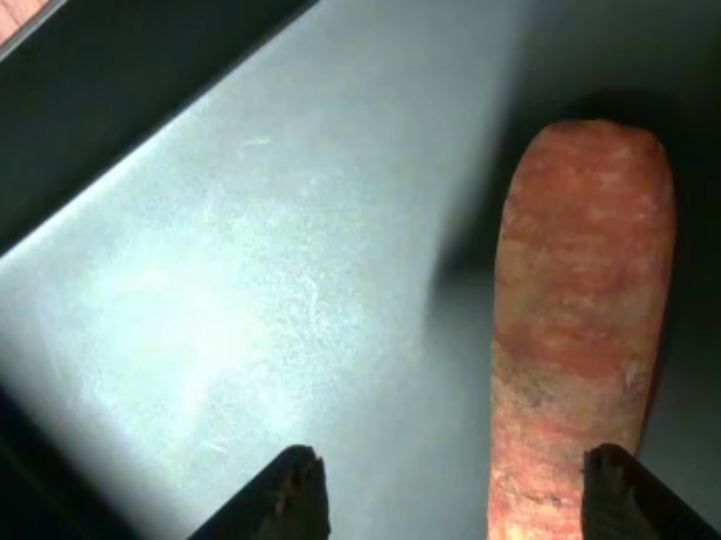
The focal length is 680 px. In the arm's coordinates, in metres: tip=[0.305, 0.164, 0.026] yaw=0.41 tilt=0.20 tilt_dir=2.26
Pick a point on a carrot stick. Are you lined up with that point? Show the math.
Carrot stick: pixel (578, 316)
Going straight down, the gripper lands at: (451, 367)
Gap right in the picture: about 0.019 m
Gap up in the picture: about 0.021 m
Picture right, in the arm's axes = (cos(yaw), sin(yaw)) = (cos(0.41), sin(0.41)) = (0.917, 0.399)
Picture up, in the arm's axes = (-sin(yaw), cos(yaw)) = (-0.399, 0.917)
Move = gap right * picture right + gap up * picture up = 0.019 * (0.917, 0.399) + 0.021 * (-0.399, 0.917) = (0.009, 0.027) m
Target = tip + move = (0.305, 0.164) + (0.009, 0.027) = (0.314, 0.191) m
Length of the move = sqrt(0.009^2 + 0.027^2) = 0.028 m
Lined up (within 0.02 m)? 0.028 >= 0.02, so no
